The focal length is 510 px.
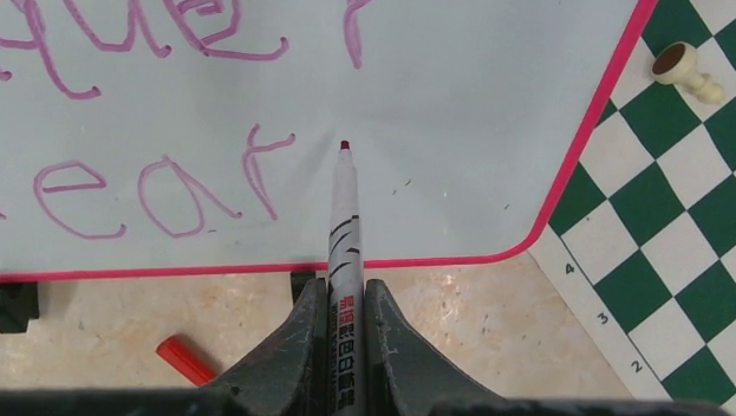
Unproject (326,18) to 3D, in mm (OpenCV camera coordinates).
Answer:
(-13, -59, 161)

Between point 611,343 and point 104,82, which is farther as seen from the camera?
point 611,343

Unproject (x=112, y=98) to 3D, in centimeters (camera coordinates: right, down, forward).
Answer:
(-9.0, -3.8, 17.9)

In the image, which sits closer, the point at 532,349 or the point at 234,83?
the point at 234,83

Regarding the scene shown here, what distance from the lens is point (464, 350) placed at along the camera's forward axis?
0.970ft

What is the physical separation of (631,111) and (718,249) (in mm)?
100

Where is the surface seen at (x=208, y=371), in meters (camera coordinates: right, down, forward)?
(-0.087, 0.090, 0.276)

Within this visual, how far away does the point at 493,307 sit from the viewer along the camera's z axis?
0.973 ft

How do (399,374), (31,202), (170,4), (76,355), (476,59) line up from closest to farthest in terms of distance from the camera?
(399,374) → (170,4) → (476,59) → (31,202) → (76,355)

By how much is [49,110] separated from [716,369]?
14.77 inches

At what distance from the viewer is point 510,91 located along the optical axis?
19.0cm

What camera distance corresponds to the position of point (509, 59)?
7.02 inches

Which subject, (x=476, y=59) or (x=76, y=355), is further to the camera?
(x=76, y=355)

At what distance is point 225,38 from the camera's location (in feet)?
0.539

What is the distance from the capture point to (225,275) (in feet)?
0.930

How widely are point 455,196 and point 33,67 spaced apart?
0.554ft

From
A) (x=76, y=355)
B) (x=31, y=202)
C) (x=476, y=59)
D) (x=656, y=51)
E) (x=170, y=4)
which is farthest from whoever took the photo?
(x=656, y=51)

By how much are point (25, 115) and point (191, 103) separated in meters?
0.060

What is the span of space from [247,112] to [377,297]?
10.1cm

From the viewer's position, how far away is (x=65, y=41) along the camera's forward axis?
0.161 meters

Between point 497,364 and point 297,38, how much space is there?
0.220 meters

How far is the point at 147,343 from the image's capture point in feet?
0.921

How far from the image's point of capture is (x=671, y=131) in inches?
11.87
